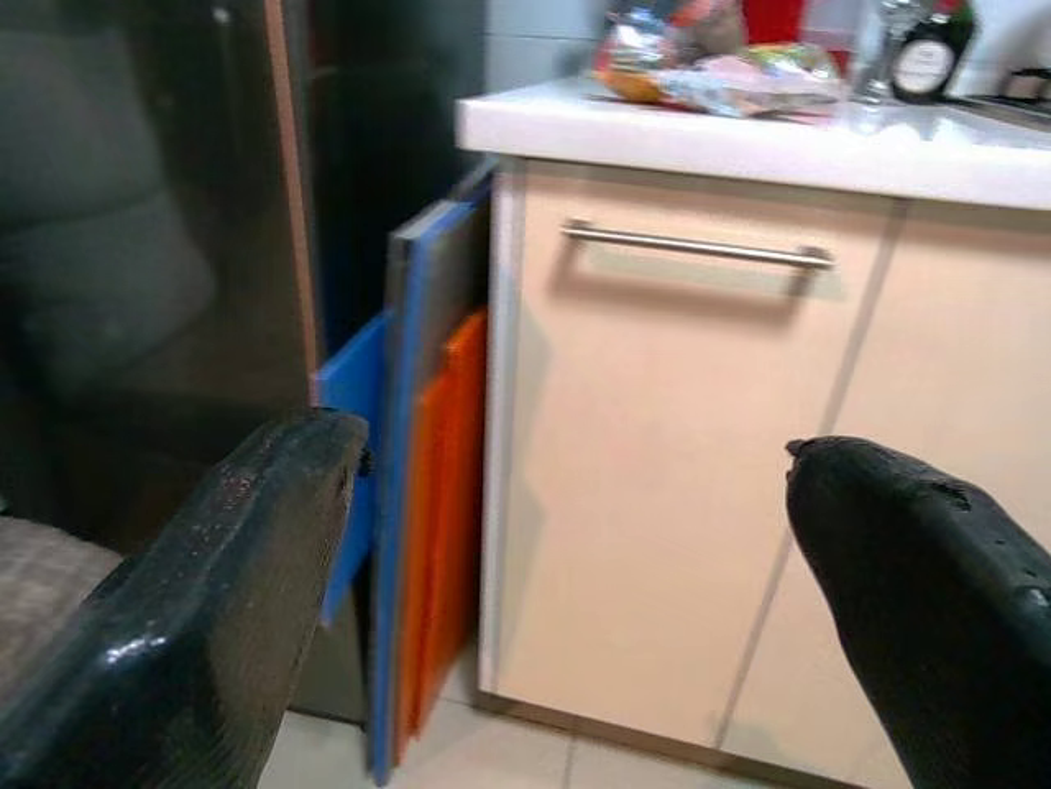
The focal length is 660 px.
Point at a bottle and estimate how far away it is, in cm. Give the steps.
Pixel: (928, 58)
Endpoints: (906, 36), (959, 62)
Apparent size = √((959 - 906)² + (62 - 36)²) = 59 px
Actual size ≈ 7.2 cm
Depth = focal length × actual size / apparent size = 660 × 7.2 / 59 = 80.5 cm
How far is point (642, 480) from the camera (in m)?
0.63
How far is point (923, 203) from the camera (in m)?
0.47
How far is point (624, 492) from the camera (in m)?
0.64
